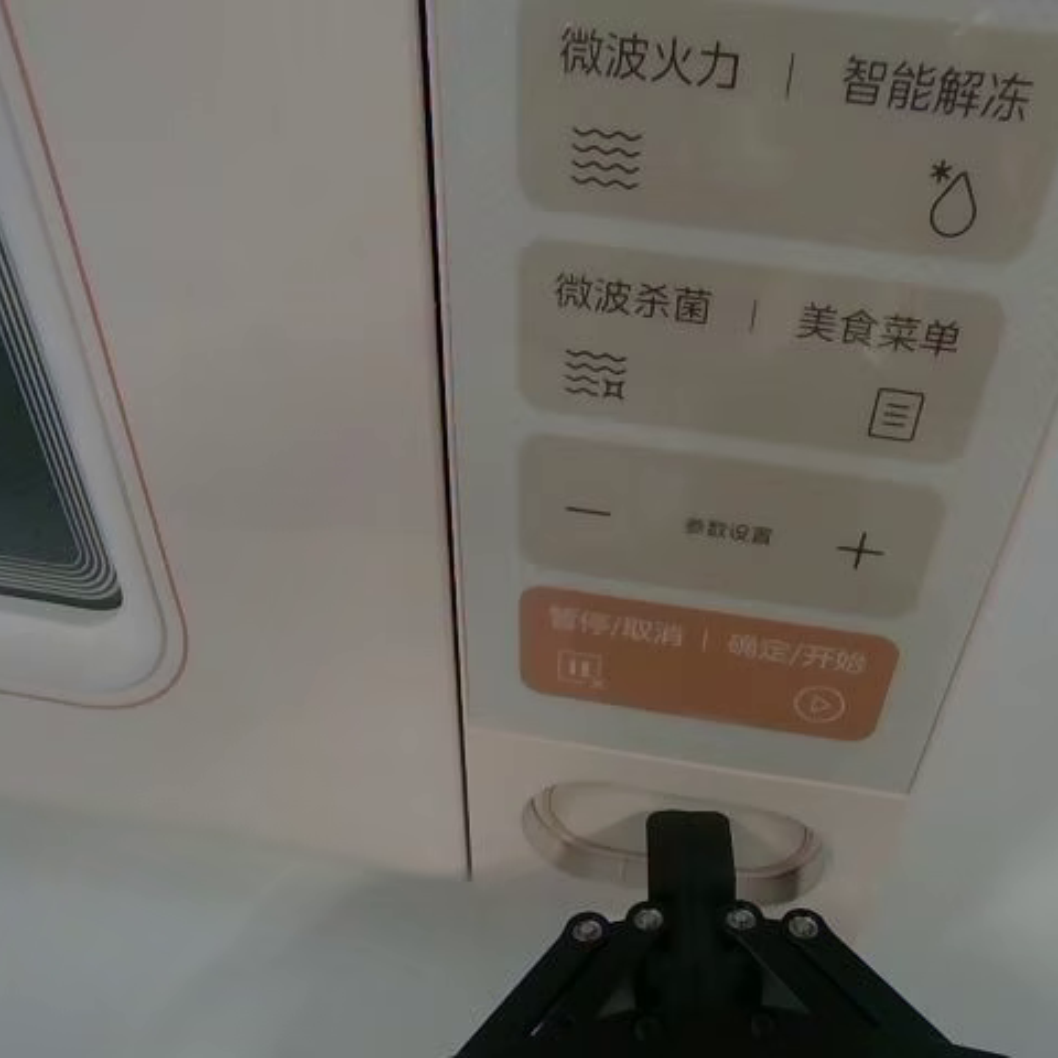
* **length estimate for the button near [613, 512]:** 6.2 centimetres.
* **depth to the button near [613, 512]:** 13.1 centimetres.
